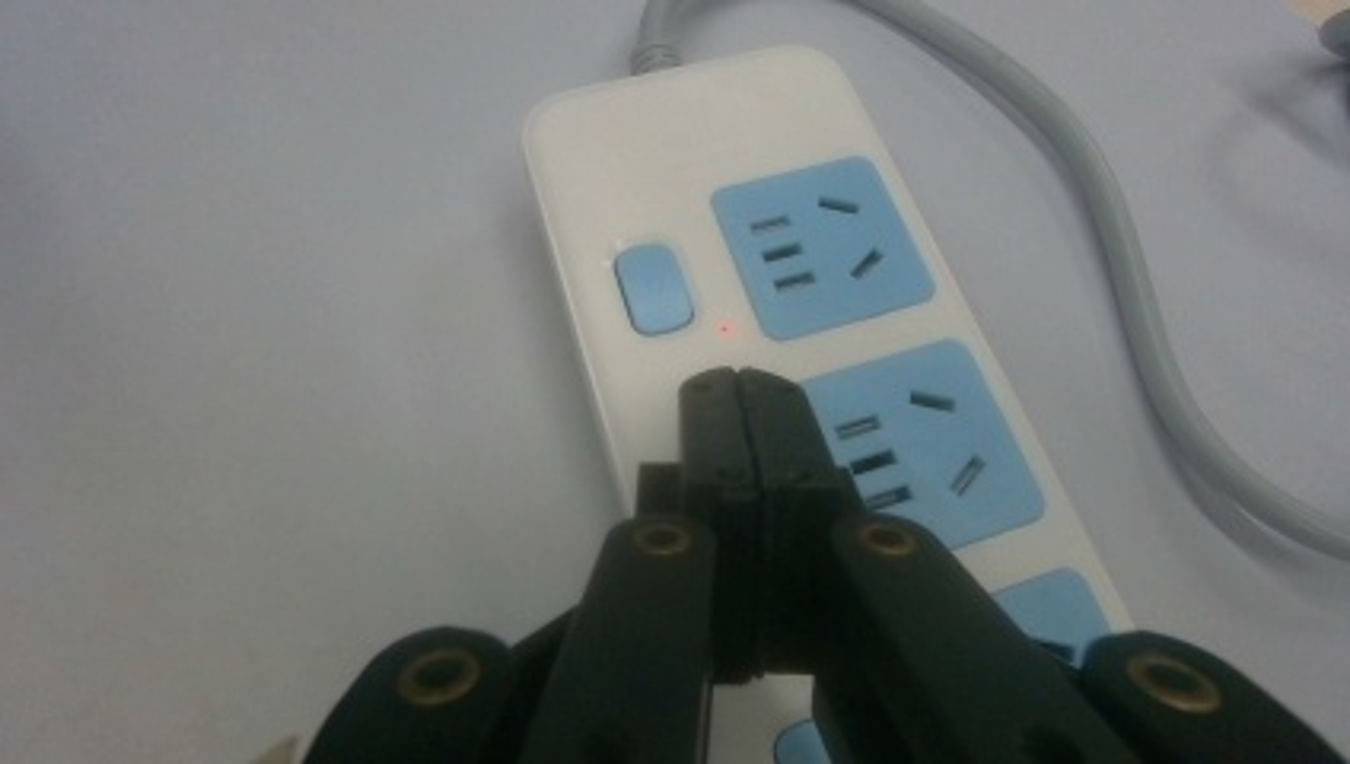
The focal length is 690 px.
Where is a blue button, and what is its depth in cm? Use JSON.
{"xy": [654, 288], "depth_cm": 12.6}
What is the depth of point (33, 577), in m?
0.130
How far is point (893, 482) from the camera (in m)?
0.113
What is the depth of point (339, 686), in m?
0.126
